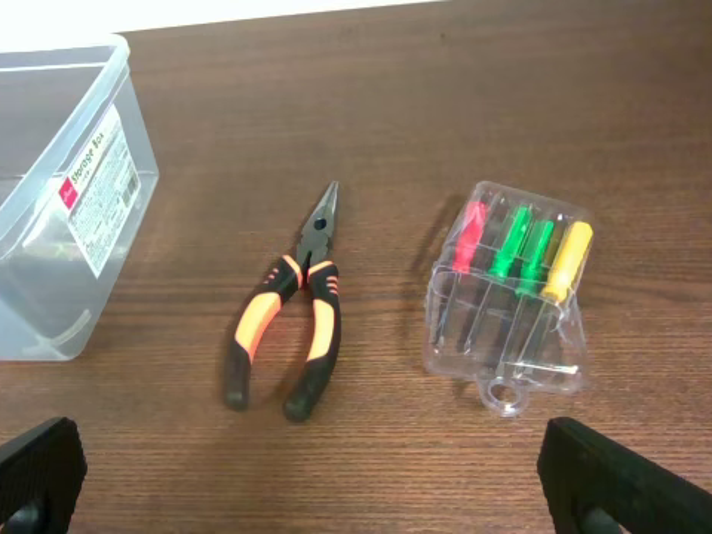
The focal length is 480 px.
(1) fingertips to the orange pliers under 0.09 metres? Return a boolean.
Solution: False
